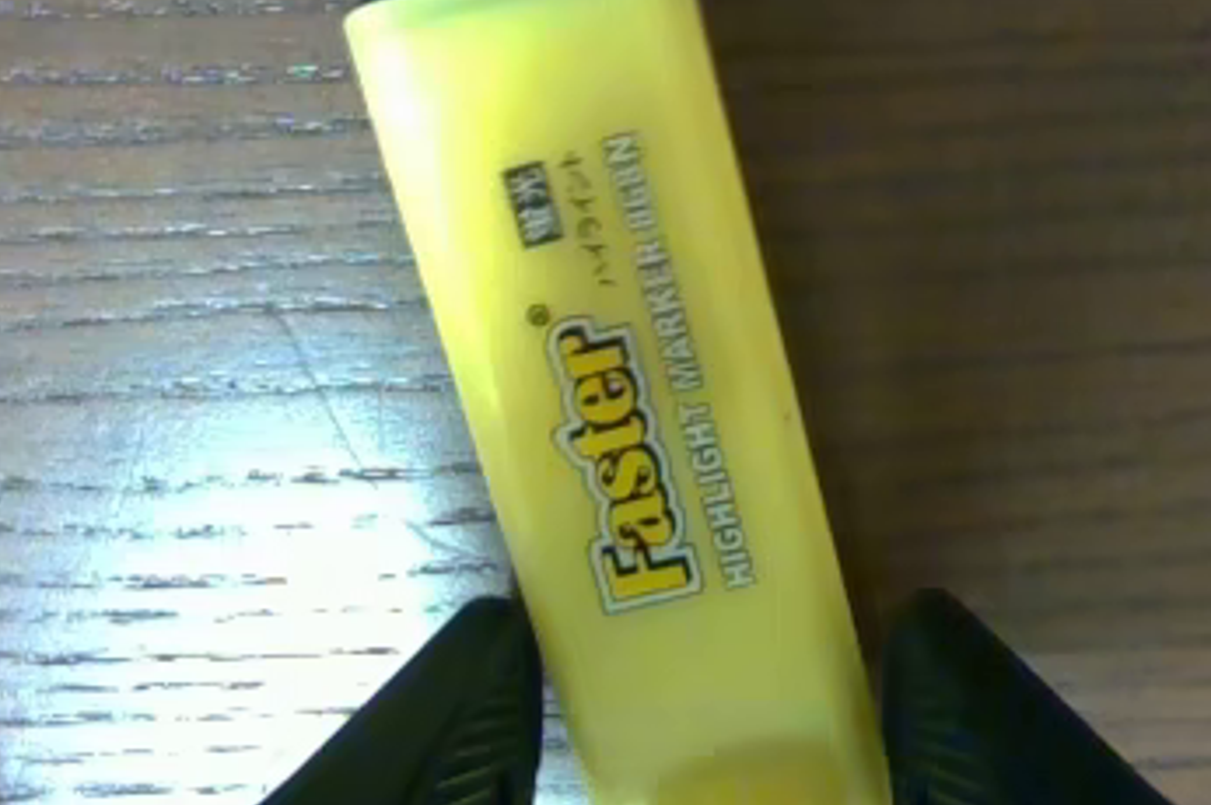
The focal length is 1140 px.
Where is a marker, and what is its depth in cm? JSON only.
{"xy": [523, 33], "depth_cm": 7.9}
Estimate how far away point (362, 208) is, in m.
0.10
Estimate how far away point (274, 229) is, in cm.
9.7
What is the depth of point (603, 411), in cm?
8.3
